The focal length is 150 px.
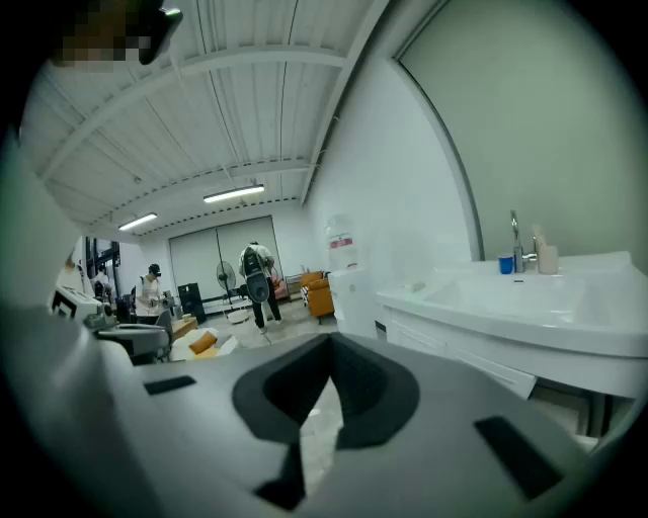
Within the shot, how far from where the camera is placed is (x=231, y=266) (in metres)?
3.781

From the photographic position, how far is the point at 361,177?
4.988ft

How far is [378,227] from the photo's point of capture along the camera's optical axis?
143.3 cm

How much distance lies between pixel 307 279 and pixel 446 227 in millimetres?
3103

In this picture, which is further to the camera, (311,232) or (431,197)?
(311,232)

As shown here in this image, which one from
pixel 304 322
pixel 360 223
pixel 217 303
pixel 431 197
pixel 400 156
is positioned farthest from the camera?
pixel 217 303

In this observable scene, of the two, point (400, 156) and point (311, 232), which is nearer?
point (400, 156)

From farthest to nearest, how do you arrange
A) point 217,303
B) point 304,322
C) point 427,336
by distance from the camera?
point 217,303, point 304,322, point 427,336

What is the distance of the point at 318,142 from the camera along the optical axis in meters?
2.092

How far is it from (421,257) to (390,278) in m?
0.436

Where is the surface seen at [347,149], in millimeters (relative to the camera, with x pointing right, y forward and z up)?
(264, 1661, 1337)

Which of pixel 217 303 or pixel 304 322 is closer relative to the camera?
pixel 304 322

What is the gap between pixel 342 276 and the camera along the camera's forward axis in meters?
1.238

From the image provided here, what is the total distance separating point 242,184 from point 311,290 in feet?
9.074

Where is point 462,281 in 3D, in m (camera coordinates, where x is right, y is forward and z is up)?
(0.667, 0.602, -0.124)

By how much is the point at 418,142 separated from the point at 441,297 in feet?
3.228

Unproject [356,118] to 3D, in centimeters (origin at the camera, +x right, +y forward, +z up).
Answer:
(33.4, 132.5, 151.7)

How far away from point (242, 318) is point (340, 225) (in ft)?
9.299

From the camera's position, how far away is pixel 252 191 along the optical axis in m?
2.656

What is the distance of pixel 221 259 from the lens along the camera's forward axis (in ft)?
12.333

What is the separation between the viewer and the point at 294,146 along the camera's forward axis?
2.287 m

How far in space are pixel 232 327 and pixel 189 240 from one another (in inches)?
115.13

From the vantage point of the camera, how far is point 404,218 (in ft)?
3.568
